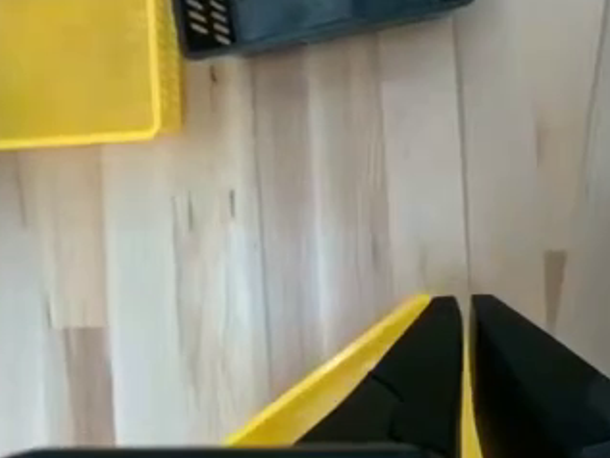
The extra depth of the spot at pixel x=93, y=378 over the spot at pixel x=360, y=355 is 79 mm.
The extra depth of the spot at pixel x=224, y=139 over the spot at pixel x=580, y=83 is 51 mm.
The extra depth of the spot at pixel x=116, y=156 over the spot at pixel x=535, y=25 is 62 mm.
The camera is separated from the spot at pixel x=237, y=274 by 386 mm.
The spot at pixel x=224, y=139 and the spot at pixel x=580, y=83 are 213 mm apart.
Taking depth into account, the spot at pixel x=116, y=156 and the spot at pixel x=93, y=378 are 137 mm apart.
